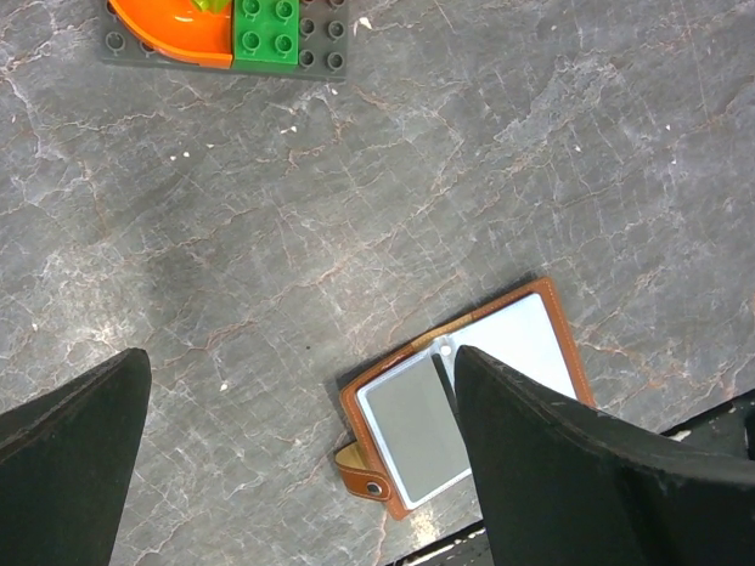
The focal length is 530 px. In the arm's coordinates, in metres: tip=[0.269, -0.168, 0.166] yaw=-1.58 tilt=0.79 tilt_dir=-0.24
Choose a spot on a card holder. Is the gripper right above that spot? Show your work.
Card holder: pixel (368, 482)
Where the gripper would land: (242, 294)
Gap right in the picture ≈ 0.072 m
Gap up in the picture ≈ -0.115 m
Picture right, in the arm's axes = (cos(yaw), sin(yaw)) = (cos(-1.58), sin(-1.58)) = (-0.009, -1.000)
Picture up, in the arm's axes = (-sin(yaw), cos(yaw)) = (1.000, -0.009)
Move = gap right * picture right + gap up * picture up = 0.072 * (-0.009, -1.000) + (-0.115) * (1.000, -0.009) = (-0.116, -0.071) m
Target = tip + move = (0.269, -0.168) + (-0.116, -0.071) = (0.153, -0.239) m
Length of the move = sqrt((-0.116)^2 + (-0.071)^2) = 0.136 m
Lined up (within 0.02 m)? 0.136 >= 0.02, so no
